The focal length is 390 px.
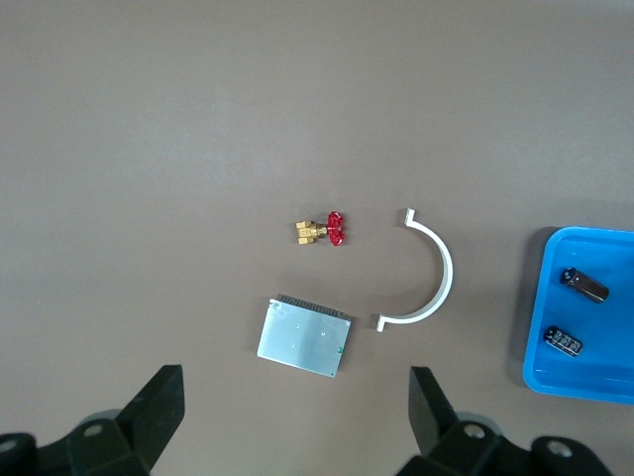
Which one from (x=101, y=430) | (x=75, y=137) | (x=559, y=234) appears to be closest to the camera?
(x=101, y=430)

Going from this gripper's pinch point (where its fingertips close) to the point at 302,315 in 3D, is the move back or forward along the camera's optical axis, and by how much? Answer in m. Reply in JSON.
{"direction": "forward", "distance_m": 0.434}

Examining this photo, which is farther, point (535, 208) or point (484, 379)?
point (484, 379)

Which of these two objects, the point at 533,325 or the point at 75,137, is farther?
the point at 75,137

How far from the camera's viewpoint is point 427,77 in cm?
57.2

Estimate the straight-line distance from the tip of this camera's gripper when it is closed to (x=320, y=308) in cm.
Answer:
46.1

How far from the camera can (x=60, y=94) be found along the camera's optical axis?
24.24 inches

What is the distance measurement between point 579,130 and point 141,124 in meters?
0.675

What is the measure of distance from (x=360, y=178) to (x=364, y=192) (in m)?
0.024

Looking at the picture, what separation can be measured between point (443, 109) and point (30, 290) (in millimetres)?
754

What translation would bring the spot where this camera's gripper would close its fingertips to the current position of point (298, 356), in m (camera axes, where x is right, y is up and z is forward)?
(-0.024, -0.118, 0.443)

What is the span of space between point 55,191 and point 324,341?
1.677 ft

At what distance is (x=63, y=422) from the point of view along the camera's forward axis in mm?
696

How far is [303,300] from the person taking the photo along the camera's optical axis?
0.632 m

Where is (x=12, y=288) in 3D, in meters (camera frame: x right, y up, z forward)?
(-0.540, -0.080, 0.667)

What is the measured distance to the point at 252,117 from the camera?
1.965 feet

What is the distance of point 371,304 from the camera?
62.5 cm

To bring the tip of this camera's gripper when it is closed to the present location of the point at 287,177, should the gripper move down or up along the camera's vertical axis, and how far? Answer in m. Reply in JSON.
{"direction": "up", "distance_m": 0.165}

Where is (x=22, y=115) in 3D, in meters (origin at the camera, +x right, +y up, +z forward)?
(-0.489, 0.208, 0.625)

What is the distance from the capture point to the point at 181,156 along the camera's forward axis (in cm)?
61.5

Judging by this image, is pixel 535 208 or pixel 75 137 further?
pixel 75 137

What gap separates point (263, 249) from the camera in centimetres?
62.6

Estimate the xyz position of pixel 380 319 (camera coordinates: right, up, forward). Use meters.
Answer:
(0.095, -0.122, 0.603)

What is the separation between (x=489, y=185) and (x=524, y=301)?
193mm

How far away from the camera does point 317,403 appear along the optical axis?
0.655 m

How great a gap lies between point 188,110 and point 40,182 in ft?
0.937

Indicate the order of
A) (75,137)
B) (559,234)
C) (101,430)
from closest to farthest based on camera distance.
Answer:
(101,430) < (559,234) < (75,137)
